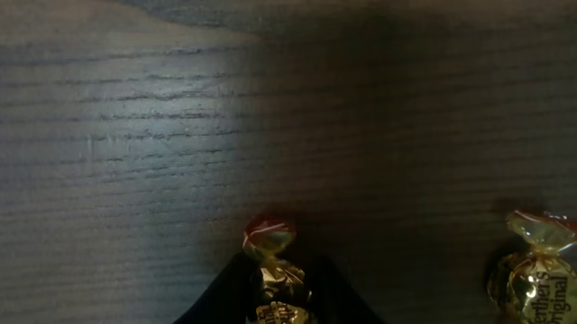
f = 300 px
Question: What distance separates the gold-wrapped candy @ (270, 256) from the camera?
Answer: 86 mm.

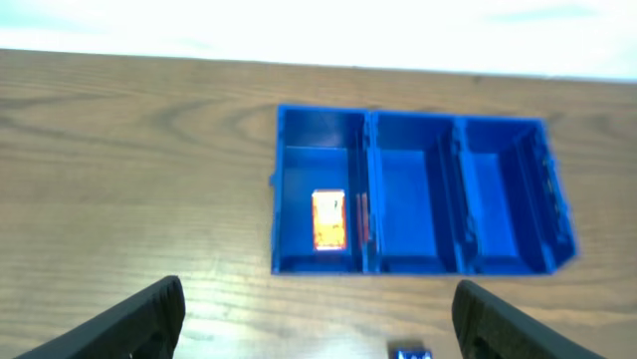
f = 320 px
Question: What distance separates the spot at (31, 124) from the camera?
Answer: 385 mm.

